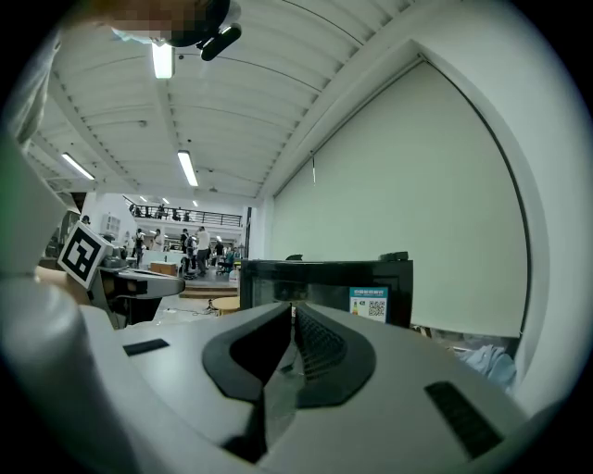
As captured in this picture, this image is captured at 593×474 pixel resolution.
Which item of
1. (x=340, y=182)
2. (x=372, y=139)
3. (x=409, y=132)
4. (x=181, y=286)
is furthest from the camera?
(x=340, y=182)

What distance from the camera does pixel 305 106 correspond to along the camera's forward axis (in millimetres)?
1412

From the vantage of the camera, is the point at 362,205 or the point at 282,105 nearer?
the point at 362,205

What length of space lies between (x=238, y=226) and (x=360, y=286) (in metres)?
4.864

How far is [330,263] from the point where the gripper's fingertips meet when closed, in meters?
0.167

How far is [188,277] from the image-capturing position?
3.475 meters

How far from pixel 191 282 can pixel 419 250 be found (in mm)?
4558

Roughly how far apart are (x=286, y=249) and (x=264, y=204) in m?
1.515

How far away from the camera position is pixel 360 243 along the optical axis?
3.659 feet

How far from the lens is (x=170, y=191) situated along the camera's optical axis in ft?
10.015

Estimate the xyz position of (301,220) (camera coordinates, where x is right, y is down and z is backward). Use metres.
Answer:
(0.082, -0.209, -2.052)

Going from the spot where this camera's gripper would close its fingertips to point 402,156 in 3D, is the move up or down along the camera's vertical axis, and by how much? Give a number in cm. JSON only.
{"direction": "up", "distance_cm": 61.4}

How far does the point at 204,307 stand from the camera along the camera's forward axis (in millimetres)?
2302

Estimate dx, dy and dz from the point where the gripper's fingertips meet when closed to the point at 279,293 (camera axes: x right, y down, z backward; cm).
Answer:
(-3.0, 7.8, -18.8)

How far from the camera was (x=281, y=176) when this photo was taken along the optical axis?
2.528 metres

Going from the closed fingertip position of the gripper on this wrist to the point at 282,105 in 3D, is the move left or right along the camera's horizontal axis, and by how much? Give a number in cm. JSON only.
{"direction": "left", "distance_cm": 16.9}

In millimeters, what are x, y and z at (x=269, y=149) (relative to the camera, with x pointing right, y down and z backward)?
(-471, -1502, -2213)

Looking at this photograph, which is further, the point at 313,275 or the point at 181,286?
the point at 313,275

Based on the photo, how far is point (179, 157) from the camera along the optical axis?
5.577ft

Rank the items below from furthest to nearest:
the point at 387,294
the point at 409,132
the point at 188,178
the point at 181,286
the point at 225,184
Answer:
the point at 225,184
the point at 188,178
the point at 409,132
the point at 387,294
the point at 181,286

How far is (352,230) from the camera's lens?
3.958 ft

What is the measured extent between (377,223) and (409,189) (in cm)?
33.8

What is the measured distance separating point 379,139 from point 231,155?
2445 millimetres

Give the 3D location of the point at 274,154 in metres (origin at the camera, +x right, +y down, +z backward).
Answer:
(-0.390, -1.482, -2.340)

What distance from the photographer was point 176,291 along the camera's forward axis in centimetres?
16.4

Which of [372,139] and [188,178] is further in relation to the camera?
[188,178]

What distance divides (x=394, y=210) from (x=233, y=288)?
145.66 inches
